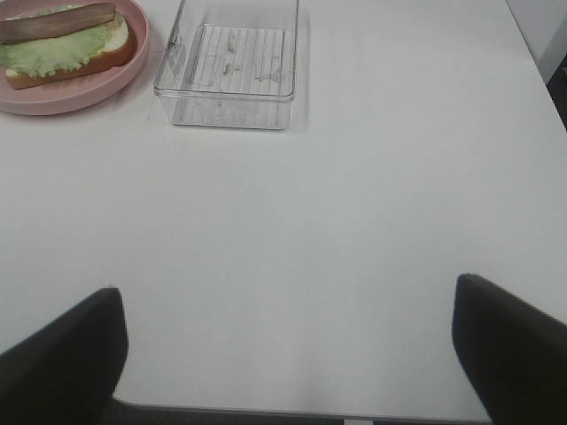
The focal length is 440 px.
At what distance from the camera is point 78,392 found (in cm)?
9.5

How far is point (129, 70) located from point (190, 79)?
0.063 m

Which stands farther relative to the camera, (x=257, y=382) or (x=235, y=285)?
(x=235, y=285)

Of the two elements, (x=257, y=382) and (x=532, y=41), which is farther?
(x=532, y=41)

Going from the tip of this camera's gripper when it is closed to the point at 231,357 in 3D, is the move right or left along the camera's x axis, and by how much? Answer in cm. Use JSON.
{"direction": "left", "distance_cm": 3.7}

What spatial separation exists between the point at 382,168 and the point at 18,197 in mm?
330

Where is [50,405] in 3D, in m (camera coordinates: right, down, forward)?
(-0.044, 0.039, 0.084)

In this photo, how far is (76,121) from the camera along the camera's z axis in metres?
0.449

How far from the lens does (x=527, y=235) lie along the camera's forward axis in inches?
15.08

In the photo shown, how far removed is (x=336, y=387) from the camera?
1.012 ft

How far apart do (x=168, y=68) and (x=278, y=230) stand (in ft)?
0.667

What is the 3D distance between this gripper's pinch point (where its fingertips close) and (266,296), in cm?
23.0

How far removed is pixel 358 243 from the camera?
0.374m

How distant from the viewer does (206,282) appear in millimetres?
352

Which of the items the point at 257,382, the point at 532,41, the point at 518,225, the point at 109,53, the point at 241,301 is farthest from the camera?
the point at 532,41

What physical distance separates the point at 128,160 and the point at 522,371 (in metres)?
0.390

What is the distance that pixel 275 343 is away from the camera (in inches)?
12.80

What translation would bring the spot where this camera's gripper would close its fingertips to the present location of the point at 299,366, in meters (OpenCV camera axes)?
(0.011, 0.089, 0.196)

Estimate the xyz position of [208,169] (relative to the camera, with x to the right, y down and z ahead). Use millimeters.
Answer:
(-71, -26, 417)

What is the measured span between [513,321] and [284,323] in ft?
0.834

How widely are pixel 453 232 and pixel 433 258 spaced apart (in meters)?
0.034

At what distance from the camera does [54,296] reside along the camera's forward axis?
1.124 ft

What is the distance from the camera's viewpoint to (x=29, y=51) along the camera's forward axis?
468mm

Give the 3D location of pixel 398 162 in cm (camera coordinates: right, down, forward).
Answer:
(11.0, -3.3, 42.7)

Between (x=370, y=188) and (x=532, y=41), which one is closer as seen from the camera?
(x=370, y=188)

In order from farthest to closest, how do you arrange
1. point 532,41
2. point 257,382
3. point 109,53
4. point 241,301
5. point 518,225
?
1. point 532,41
2. point 109,53
3. point 518,225
4. point 241,301
5. point 257,382

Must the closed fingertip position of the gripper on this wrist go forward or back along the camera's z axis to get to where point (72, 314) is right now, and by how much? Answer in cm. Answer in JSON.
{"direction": "back", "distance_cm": 2.1}
